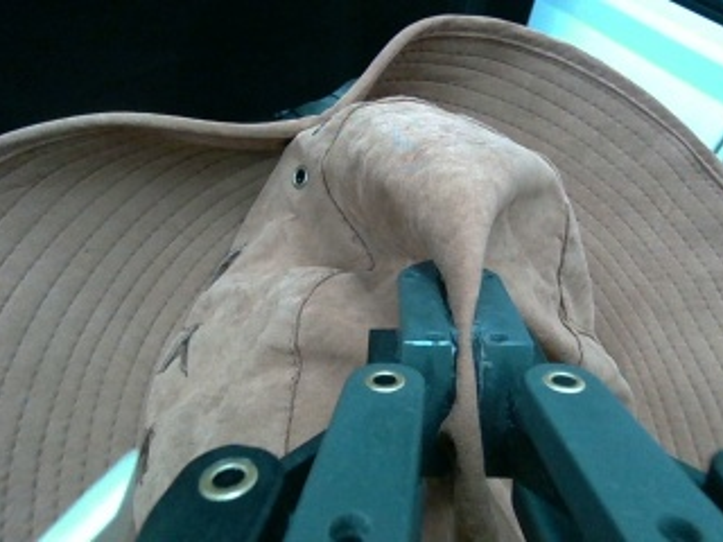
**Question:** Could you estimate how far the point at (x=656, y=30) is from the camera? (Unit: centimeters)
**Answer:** ~113.4 cm

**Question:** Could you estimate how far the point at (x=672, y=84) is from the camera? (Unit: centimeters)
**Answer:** ~118.3 cm

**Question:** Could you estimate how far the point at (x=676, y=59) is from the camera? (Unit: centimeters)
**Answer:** ~114.0 cm

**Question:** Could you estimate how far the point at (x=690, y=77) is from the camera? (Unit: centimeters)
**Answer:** ~114.3 cm

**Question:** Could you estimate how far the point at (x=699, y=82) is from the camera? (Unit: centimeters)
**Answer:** ~113.4 cm

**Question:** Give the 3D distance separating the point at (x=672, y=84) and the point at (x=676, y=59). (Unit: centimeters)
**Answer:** ~6.4 cm

